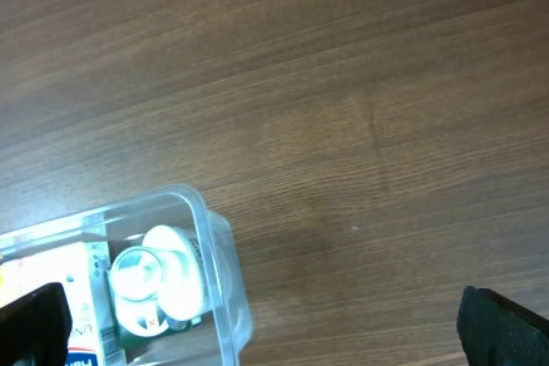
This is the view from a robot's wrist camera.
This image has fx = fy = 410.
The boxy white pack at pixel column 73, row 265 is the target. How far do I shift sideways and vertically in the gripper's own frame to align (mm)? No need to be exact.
162 to the left, 143 down
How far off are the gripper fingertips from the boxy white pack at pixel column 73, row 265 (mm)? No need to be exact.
284
